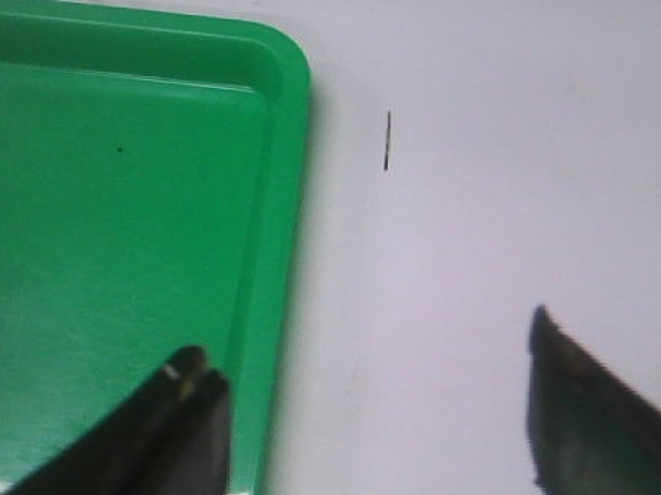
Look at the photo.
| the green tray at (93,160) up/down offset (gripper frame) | down by 42 millimeters |
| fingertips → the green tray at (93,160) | 290 millimeters |
